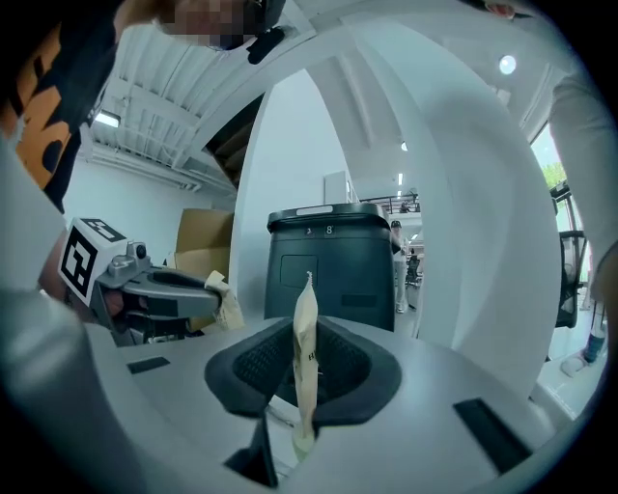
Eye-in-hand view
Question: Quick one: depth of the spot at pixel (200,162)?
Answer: 2.03 m

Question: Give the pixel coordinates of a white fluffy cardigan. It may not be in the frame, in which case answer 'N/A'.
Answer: N/A

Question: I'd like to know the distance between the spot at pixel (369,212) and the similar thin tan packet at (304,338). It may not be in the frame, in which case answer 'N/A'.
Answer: 0.44 m

